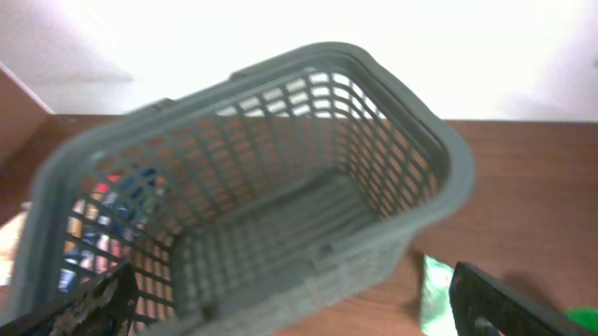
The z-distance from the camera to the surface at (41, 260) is 30.0 cm.
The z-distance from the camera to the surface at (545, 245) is 47.2 cm.
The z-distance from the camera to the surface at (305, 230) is 53.4 cm.
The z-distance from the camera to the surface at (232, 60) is 67.1 cm.
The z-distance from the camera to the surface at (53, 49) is 75.9 cm.
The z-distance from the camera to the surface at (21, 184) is 79.3 cm.
